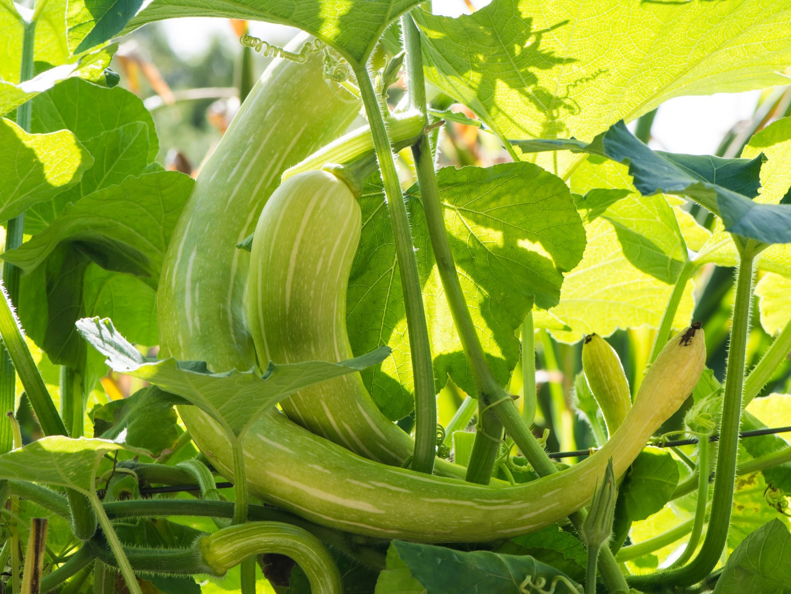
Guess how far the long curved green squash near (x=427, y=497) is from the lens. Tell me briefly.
Roughly 75.0 centimeters from the viewpoint.
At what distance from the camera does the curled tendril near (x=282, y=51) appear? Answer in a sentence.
The camera is 86.3 centimeters from the curled tendril near (x=282, y=51).
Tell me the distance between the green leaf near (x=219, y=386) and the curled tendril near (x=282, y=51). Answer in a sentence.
My estimate is 30.8 centimeters.
